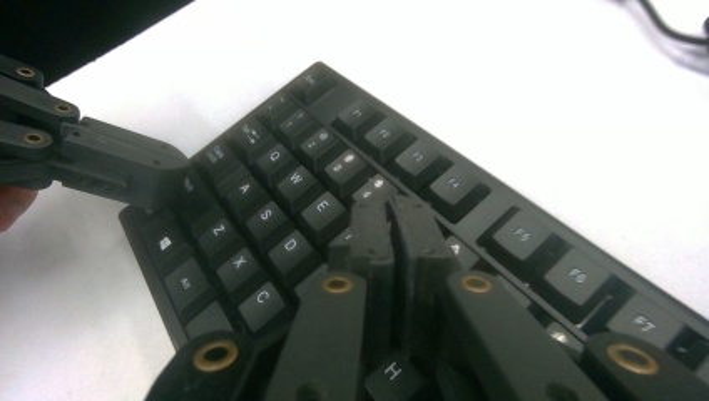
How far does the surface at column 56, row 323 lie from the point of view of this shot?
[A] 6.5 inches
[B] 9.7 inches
A
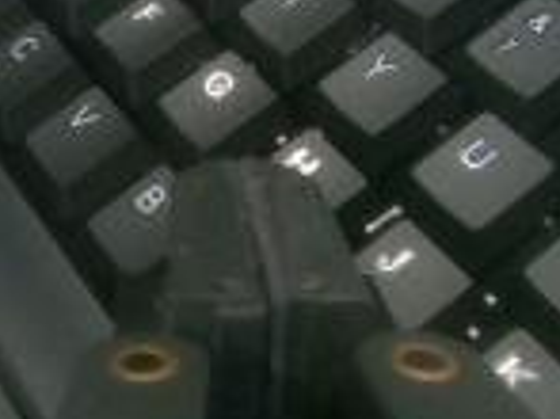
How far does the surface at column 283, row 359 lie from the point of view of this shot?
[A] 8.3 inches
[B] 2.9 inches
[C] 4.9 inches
B
